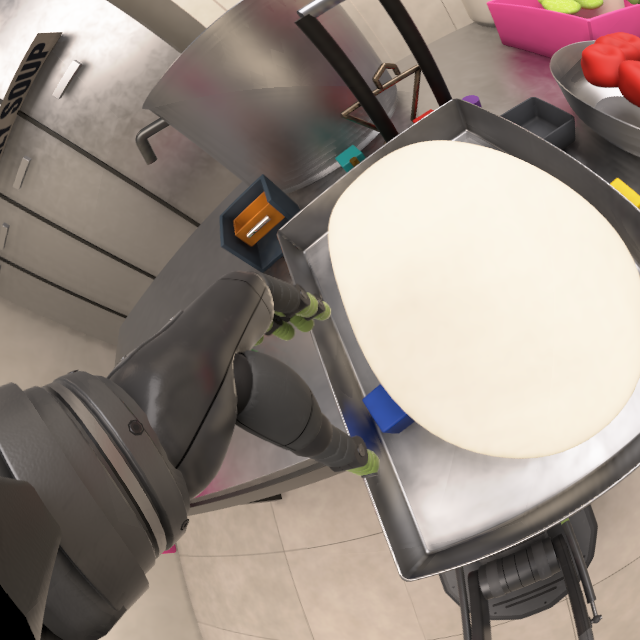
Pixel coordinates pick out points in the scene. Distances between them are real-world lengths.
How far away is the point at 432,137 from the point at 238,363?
53.8 cm

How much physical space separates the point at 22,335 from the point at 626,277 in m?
2.969

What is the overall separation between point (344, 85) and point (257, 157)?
250 mm

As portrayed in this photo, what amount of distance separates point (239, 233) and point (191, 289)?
1.146ft

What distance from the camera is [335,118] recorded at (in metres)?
0.522

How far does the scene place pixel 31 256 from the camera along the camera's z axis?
1.300 metres

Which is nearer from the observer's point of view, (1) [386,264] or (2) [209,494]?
(1) [386,264]

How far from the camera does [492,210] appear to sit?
0.244 metres

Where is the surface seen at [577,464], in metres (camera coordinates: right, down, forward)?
(0.270, 0.151, 0.203)

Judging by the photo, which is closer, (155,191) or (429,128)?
(429,128)

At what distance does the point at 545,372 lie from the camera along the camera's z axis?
17.8 cm

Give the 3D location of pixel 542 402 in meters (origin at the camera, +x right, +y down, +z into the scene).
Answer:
(0.167, 0.062, 0.175)

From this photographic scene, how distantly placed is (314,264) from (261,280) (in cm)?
41.5

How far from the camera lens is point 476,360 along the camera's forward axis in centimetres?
21.7

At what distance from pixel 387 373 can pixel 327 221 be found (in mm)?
354

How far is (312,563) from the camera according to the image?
111.2cm

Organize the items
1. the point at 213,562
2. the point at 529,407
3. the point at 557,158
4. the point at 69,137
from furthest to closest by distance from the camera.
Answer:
the point at 213,562 > the point at 69,137 > the point at 557,158 > the point at 529,407

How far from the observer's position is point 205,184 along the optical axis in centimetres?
147.1

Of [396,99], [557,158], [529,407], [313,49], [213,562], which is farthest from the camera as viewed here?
[213,562]

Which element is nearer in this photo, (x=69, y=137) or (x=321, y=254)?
(x=321, y=254)

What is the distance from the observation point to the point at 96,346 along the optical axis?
7.041 feet

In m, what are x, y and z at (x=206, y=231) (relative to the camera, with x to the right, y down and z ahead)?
(-0.390, -0.304, 0.943)

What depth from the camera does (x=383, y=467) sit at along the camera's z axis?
0.314 m
